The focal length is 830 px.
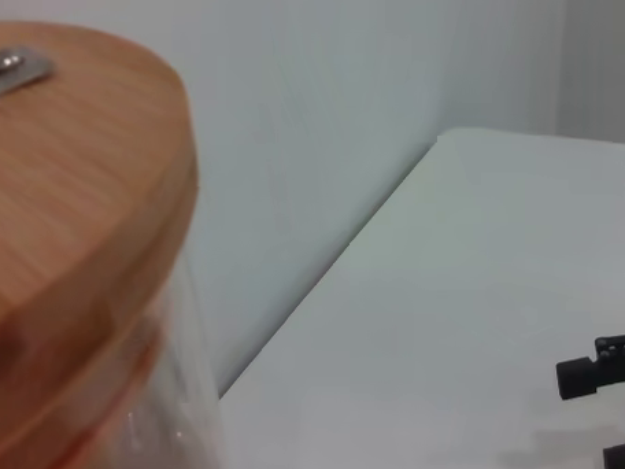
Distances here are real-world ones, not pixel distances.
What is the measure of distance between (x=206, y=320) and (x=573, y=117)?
764mm

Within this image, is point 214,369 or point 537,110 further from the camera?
point 537,110

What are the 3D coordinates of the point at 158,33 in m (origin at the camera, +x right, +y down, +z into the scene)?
(-0.076, -0.099, 0.413)

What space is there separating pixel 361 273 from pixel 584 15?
60.5 cm

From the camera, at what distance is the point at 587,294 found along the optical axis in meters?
0.57

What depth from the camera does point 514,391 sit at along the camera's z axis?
49.6cm

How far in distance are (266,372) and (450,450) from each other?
12.7 cm

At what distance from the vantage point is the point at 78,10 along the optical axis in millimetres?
366

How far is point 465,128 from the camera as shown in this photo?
2.702 ft

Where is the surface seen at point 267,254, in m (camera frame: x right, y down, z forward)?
(-0.029, 0.013, 0.552)

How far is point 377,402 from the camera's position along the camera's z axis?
19.56 inches

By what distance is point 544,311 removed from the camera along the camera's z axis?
55.8 cm

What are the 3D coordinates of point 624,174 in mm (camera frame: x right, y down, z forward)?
(270, -52, 717)

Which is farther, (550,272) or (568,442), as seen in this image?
(550,272)

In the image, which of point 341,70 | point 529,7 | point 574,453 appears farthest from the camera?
point 529,7

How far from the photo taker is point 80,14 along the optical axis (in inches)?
14.46

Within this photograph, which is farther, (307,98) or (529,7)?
(529,7)

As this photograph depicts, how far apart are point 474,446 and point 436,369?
6.6cm

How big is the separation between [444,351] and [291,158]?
16.1 cm

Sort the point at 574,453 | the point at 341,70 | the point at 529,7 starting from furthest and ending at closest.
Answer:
the point at 529,7
the point at 341,70
the point at 574,453

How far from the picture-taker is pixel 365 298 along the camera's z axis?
587 mm

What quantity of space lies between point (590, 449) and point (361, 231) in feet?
0.87

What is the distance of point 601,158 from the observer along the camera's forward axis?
0.74m
